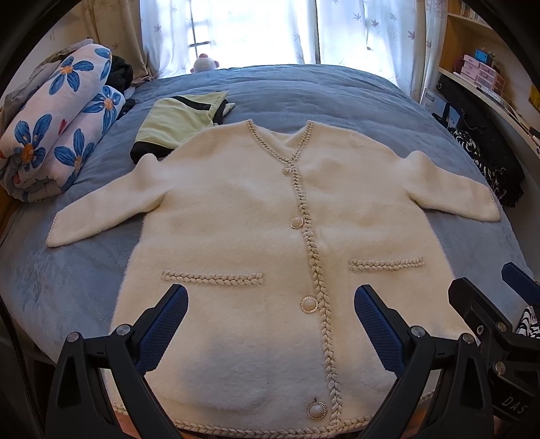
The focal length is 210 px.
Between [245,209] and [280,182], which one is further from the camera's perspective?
[280,182]

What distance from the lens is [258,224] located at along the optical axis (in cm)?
32.2

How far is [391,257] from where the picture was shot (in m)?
0.275

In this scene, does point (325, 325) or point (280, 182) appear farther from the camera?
point (280, 182)

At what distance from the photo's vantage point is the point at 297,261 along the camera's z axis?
27.2 centimetres

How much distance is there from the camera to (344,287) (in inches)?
9.96

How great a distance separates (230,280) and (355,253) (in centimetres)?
17.7

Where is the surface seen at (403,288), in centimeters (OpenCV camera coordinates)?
(19.2, 8.5, 24.4)

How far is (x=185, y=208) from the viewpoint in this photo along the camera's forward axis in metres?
0.344

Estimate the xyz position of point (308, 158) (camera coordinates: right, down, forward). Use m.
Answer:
(0.084, -0.150, 0.418)

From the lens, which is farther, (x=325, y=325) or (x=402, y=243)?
(x=402, y=243)

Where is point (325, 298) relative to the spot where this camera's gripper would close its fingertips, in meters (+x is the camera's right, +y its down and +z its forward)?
(0.071, 0.052, 0.114)

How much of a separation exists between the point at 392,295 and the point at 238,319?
0.207 metres

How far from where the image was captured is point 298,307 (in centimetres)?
24.2

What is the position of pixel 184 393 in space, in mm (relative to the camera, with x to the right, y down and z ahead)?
(-95, 184, 165)

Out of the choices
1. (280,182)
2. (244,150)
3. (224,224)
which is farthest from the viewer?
(244,150)

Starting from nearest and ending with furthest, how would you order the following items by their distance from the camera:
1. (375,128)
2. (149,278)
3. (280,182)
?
1. (149,278)
2. (280,182)
3. (375,128)

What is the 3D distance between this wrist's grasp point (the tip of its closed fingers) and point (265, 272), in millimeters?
143

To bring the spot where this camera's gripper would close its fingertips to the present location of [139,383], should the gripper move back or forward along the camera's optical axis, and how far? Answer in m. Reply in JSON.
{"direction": "back", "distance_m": 0.091}

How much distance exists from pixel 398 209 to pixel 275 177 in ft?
0.803

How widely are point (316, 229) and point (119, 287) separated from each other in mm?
331

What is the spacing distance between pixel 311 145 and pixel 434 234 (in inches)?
12.97

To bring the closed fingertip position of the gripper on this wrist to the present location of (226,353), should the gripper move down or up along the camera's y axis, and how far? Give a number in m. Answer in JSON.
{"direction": "down", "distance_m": 0.107}

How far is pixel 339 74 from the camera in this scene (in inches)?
32.13

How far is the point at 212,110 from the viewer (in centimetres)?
51.1

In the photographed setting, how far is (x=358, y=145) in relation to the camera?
44.4 centimetres

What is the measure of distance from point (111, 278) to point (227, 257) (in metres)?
0.214
